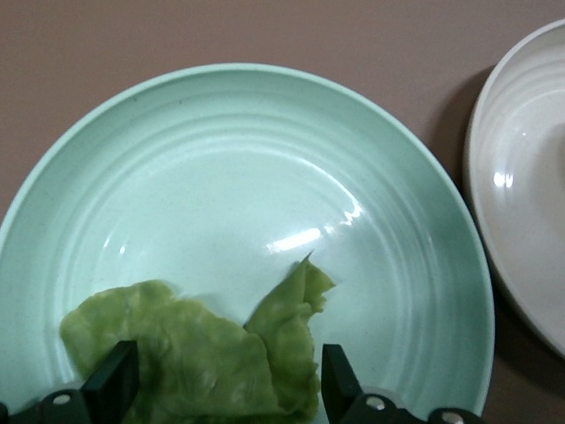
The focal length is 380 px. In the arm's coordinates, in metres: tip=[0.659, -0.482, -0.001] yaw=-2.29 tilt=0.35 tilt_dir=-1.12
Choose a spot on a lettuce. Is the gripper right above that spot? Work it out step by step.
Lettuce: at (211, 367)
Where the gripper would land: (229, 367)
Error right in the picture: about -0.008 m
Error up in the picture: about 0.002 m
Picture right, in the arm's axes = (cos(yaw), sin(yaw)) = (cos(-2.29), sin(-2.29)) = (-0.659, -0.752)
Picture up, in the arm's axes = (-sin(yaw), cos(yaw)) = (0.752, -0.659)
Move = error right * picture right + error up * picture up = -0.008 * (-0.659, -0.752) + 0.002 * (0.752, -0.659) = (0.007, 0.005) m
Goal = tip + move = (0.659, -0.482) + (0.007, 0.005) = (0.666, -0.477) m
Distance to move = sqrt(0.007^2 + 0.005^2) = 0.009 m
Lined up (within 0.02 m)? 0.009 < 0.02, so yes
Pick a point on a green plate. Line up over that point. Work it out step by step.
Green plate: at (232, 181)
Where the gripper would land: (229, 367)
Error right in the picture: about 0.002 m
Error up in the picture: about 0.084 m
Picture right, in the arm's axes = (cos(yaw), sin(yaw)) = (cos(-2.29), sin(-2.29)) = (-0.659, -0.752)
Picture up, in the arm's axes = (-sin(yaw), cos(yaw)) = (0.752, -0.659)
Move = error right * picture right + error up * picture up = 0.002 * (-0.659, -0.752) + 0.084 * (0.752, -0.659) = (0.062, -0.057) m
Goal = tip + move = (0.659, -0.482) + (0.062, -0.057) = (0.721, -0.539) m
Distance to move = sqrt(0.062^2 + (-0.057)^2) = 0.084 m
Lined up before the move (within 0.02 m)? 0.084 >= 0.02, so no
